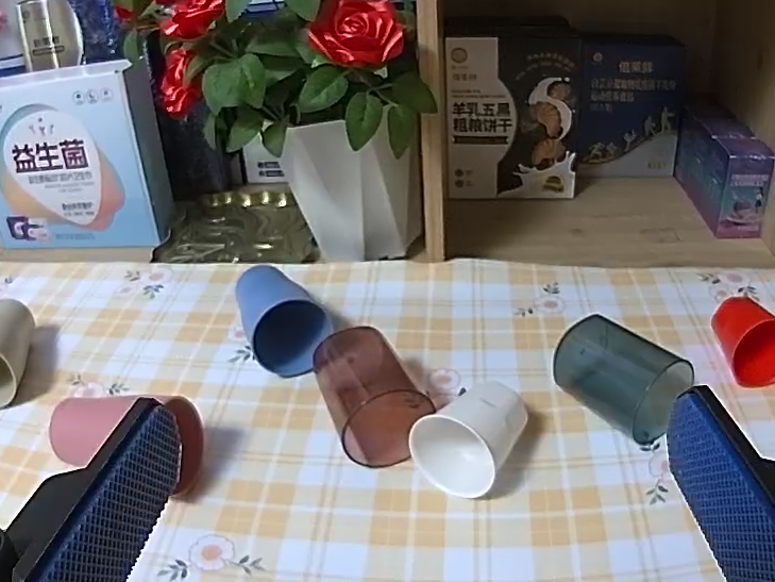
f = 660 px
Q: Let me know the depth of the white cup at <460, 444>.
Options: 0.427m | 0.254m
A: 0.427m
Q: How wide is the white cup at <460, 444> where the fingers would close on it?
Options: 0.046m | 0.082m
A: 0.082m
